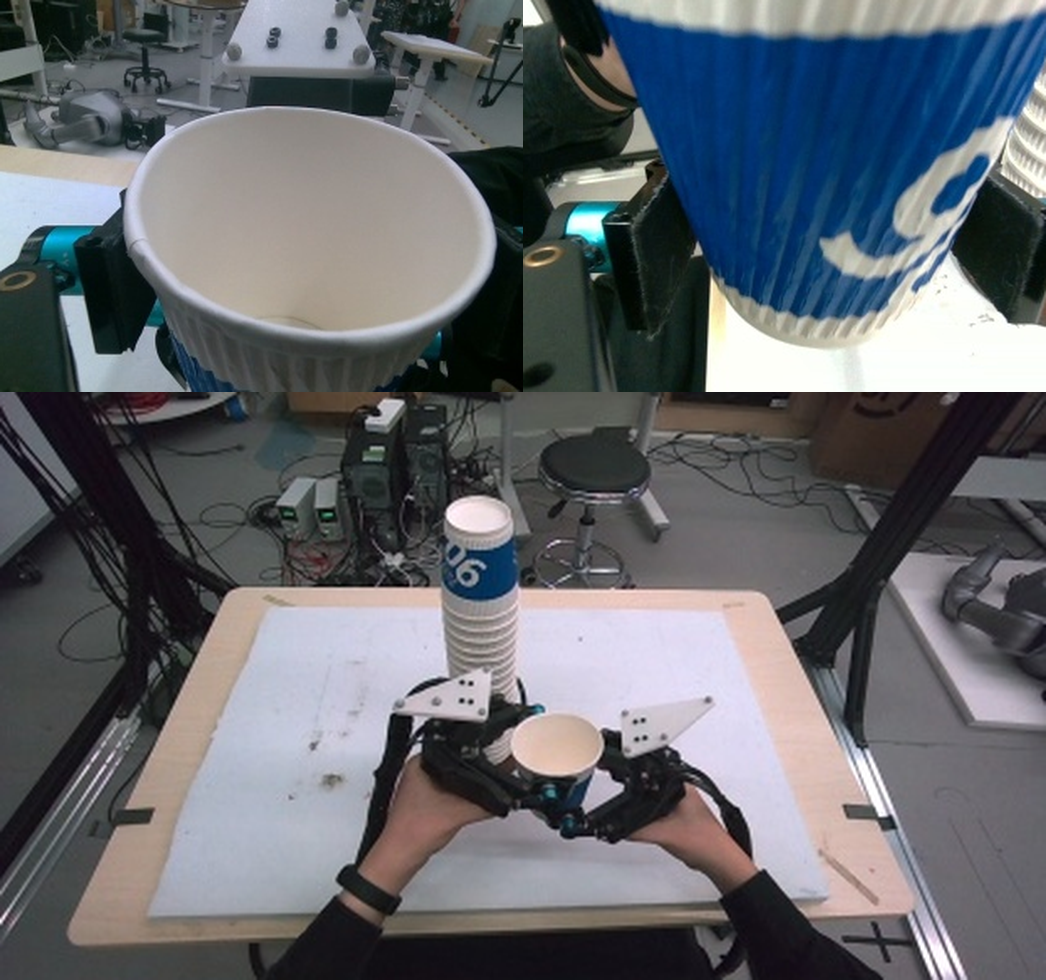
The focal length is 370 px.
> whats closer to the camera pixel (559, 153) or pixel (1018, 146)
pixel (1018, 146)
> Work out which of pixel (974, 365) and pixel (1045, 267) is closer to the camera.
pixel (1045, 267)
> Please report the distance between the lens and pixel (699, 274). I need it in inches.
14.8 in
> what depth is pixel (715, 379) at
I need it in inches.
8.6 in
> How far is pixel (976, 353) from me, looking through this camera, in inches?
8.1 in
